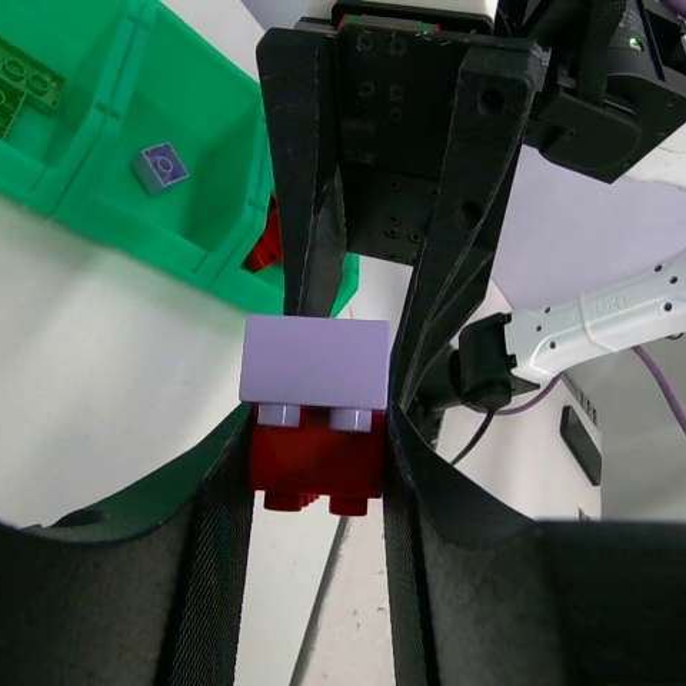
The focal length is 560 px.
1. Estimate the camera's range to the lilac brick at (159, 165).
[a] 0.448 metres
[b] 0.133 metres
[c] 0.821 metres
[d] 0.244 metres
[a]
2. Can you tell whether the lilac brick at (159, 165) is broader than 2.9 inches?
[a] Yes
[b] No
[b]
